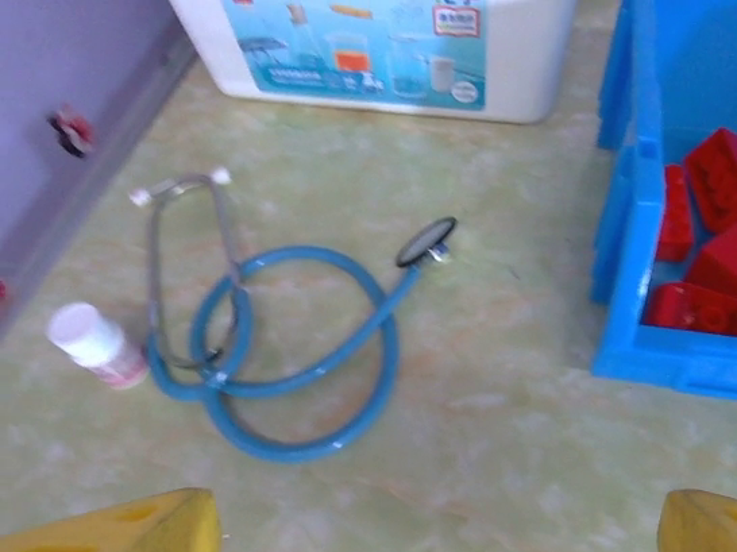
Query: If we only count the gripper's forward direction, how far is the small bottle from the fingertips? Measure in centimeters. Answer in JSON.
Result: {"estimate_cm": 15.8}
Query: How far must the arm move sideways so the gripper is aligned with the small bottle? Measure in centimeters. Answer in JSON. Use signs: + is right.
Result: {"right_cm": -17.7}
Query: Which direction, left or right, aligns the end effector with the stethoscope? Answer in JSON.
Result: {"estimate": "left"}
